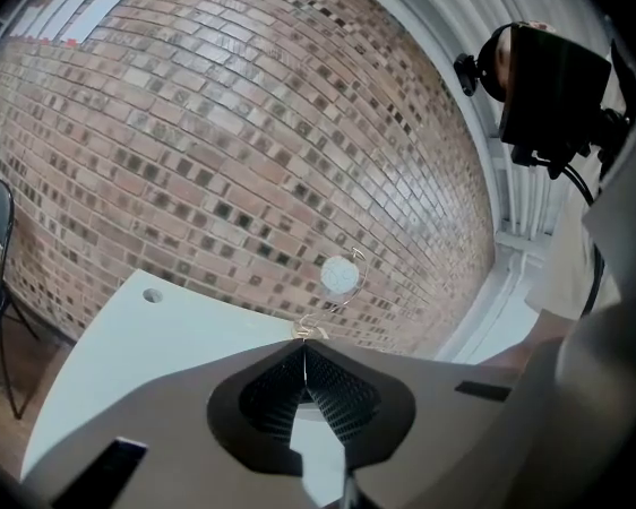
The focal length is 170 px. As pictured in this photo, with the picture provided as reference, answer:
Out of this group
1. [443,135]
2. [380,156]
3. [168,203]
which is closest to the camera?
[168,203]

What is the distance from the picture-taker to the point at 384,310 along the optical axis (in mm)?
1035

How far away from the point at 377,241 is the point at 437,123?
0.78 metres

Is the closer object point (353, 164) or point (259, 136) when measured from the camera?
point (259, 136)

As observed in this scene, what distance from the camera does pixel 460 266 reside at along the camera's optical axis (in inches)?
54.13

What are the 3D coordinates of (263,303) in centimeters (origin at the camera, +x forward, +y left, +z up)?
(66.2, 22.3, -20.4)

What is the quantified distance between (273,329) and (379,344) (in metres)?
0.98

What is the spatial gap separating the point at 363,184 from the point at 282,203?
343 mm

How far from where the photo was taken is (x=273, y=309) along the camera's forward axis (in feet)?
2.27

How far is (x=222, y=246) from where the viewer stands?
1.701 ft

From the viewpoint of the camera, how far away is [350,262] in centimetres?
58.7

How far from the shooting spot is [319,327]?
2.779ft

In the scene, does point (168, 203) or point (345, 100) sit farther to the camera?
point (345, 100)

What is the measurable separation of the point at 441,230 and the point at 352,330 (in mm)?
880

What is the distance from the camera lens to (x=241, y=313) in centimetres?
55.8

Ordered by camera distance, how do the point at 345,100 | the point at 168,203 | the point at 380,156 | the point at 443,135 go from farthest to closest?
the point at 443,135
the point at 380,156
the point at 345,100
the point at 168,203

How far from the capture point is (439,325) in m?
1.72

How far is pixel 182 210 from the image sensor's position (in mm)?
427

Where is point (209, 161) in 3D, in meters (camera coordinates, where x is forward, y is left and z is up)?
(0.412, 0.320, 0.281)

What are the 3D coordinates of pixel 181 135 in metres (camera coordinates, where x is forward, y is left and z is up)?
(0.345, 0.395, 0.354)

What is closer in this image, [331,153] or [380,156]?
[331,153]

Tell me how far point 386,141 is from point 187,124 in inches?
29.16

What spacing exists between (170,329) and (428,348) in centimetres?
268.1
